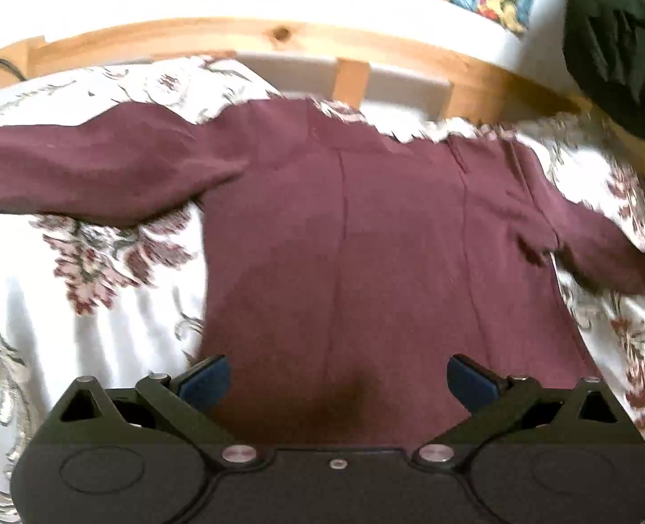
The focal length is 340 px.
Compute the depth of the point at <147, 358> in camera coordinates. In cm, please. roughly 19.7 cm
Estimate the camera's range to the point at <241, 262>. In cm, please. roughly 26.1 cm
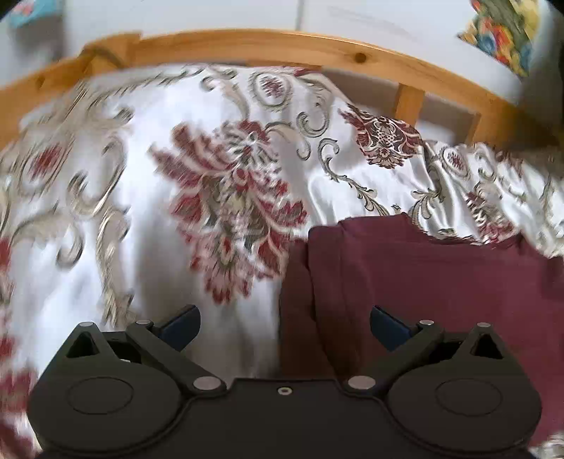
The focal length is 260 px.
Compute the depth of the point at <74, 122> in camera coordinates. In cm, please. roughly 17.7 cm
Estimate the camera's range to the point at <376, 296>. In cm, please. roughly 22.4 cm
